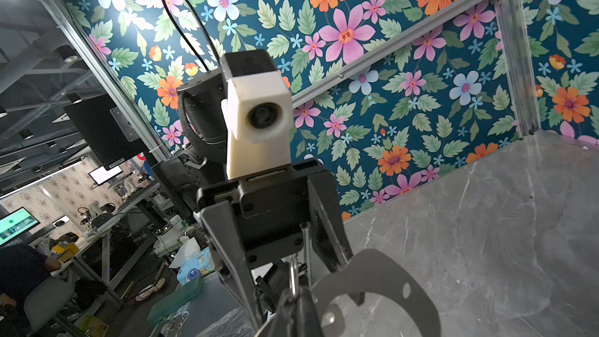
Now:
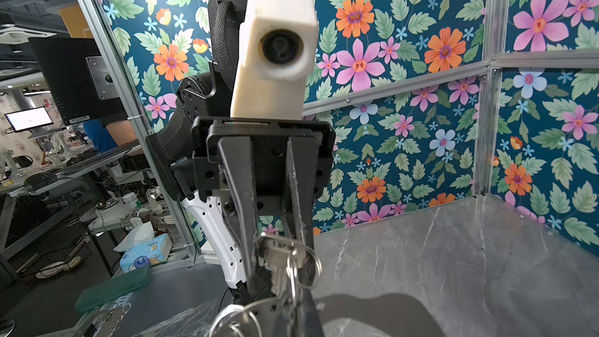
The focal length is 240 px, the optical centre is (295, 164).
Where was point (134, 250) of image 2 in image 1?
[186, 264]
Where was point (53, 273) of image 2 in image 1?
[147, 295]
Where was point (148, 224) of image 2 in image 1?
[193, 240]
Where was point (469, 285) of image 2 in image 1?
[516, 242]
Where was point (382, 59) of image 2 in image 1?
[369, 20]
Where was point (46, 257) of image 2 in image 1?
[140, 283]
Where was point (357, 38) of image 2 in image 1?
[336, 9]
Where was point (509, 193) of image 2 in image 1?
[564, 124]
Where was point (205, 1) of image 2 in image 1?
[184, 27]
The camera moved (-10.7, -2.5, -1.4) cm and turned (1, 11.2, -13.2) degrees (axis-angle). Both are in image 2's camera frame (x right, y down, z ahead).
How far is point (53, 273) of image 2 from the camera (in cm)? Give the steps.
Same point in image 1: (147, 295)
Lens distortion: small, but non-square pixels can throw off triangulation
Estimated depth ≈ 227.9 cm
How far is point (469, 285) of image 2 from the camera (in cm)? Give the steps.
Same point in image 1: (516, 242)
Lens distortion: small, but non-square pixels can throw off triangulation
Estimated depth ≈ 53.2 cm
